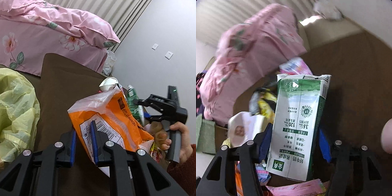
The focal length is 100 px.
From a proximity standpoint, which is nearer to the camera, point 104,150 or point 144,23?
point 104,150

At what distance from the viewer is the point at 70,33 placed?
356 mm

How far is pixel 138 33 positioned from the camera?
4.969 ft

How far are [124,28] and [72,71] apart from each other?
7.092 feet

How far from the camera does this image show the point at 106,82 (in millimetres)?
267

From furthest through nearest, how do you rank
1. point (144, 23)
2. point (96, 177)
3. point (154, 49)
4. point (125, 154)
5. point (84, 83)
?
point (144, 23) > point (154, 49) > point (84, 83) > point (96, 177) > point (125, 154)

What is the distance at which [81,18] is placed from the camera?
0.351 metres

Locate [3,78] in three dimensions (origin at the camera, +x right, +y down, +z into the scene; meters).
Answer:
(-0.180, -0.039, 0.134)

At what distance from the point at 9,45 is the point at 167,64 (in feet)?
4.358

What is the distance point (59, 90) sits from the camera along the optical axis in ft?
0.668

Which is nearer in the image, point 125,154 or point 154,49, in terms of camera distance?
point 125,154

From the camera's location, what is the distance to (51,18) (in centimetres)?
30.9

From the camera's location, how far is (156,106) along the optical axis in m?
0.232

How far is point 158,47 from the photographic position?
105.1cm

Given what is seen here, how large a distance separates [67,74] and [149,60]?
125.8cm

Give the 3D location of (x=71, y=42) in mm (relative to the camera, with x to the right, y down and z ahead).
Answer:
(-106, -237, 383)

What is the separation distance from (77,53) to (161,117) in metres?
0.401

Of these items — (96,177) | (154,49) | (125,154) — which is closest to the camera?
(125,154)

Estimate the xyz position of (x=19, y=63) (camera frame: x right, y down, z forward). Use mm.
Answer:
(-386, -180, 383)

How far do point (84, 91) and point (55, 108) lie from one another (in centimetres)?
10.8

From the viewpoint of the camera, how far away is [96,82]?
352mm

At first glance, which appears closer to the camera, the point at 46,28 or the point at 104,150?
the point at 104,150

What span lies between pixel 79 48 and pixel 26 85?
311 millimetres
